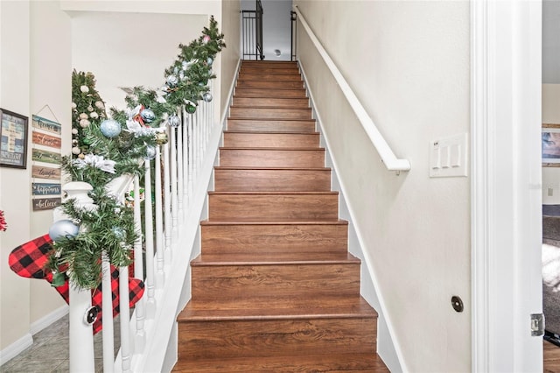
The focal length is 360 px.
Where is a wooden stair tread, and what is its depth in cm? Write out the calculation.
Position in the image: (276, 308)
Edges: (180, 312), (374, 310)
Span in the image = sqrt((374 - 180)**2 + (312 - 310)**2) = 194 px
Real span ~ 98.6 cm
Distance = focal length * real span / span in the image = 360 * 98.6 / 194 = 183.0 cm
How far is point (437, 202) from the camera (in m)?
1.347
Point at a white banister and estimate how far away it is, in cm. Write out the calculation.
Position in the image: (139, 268)
Edges: (136, 177), (141, 350)
Span in the image = sqrt((141 - 136)**2 + (350 - 177)**2) = 173 px
Real span ~ 71.9 cm
Distance = focal length * real span / span in the image = 360 * 71.9 / 173 = 149.6 cm
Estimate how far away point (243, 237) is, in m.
2.249
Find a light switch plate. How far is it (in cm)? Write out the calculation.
Position in the image: (449, 157)
Edges: (437, 177), (462, 133)
Span in the image = sqrt((462 - 437)**2 + (177 - 133)**2) = 51 px
Real span ~ 17.8 cm
Distance = focal length * real span / span in the image = 360 * 17.8 / 51 = 125.6 cm
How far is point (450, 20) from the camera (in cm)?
127.0
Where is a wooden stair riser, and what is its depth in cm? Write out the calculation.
Position in the image: (275, 337)
Edges: (178, 341), (374, 332)
Span in the image = sqrt((374 - 178)**2 + (341 - 332)**2) = 196 px
Real span ~ 95.7 cm
Distance = focal length * real span / span in the image = 360 * 95.7 / 196 = 175.8 cm
